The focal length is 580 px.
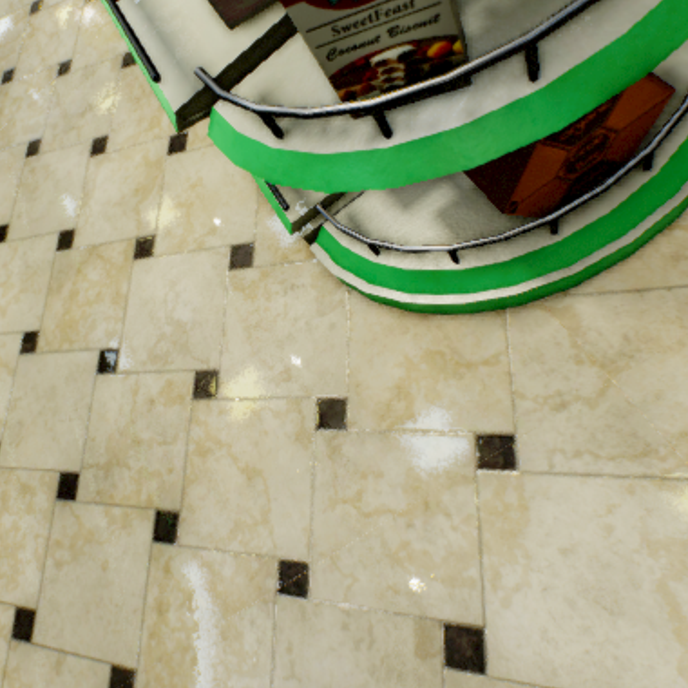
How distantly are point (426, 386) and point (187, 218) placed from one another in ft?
3.51

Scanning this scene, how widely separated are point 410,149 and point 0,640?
6.66 ft

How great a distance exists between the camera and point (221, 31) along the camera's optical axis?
116 cm

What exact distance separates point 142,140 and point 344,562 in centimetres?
175

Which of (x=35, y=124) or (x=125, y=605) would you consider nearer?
(x=125, y=605)

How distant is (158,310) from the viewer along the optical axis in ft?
6.52

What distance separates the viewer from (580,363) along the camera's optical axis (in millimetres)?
1489

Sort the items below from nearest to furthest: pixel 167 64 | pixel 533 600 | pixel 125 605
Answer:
1. pixel 167 64
2. pixel 533 600
3. pixel 125 605

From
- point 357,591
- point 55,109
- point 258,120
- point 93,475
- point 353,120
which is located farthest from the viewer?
point 55,109

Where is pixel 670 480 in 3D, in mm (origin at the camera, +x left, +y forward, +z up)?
(-683, 1378, -280)

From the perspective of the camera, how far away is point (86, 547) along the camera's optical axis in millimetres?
1856

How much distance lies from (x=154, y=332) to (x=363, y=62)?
1.37 metres

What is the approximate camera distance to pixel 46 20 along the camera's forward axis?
108 inches

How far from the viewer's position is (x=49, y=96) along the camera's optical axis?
2547 millimetres

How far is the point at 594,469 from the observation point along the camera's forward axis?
143 cm

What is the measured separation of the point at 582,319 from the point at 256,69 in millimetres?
978

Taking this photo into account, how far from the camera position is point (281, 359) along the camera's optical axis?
177 cm

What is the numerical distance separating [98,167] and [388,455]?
5.57 feet

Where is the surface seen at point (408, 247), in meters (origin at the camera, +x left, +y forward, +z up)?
(-0.15, 1.44, 0.24)

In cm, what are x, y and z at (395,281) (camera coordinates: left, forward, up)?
(-13, 157, 17)

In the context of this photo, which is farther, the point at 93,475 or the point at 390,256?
the point at 93,475

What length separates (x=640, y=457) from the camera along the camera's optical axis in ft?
4.61

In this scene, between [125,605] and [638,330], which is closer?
[638,330]
